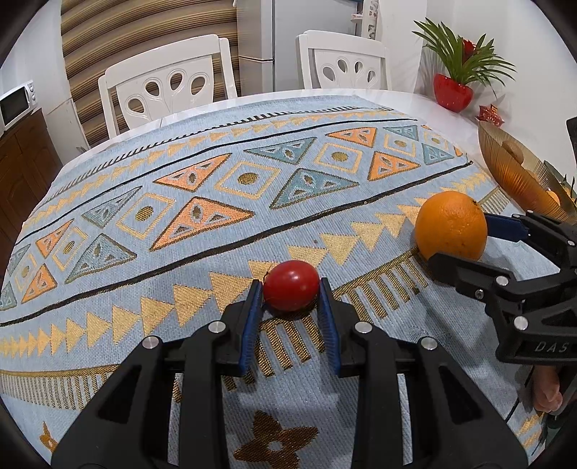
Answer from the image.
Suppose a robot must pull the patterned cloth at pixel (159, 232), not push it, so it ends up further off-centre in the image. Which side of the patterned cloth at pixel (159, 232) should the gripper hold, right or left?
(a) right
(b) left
b
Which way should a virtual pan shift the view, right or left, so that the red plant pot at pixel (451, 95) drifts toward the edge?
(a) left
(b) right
a
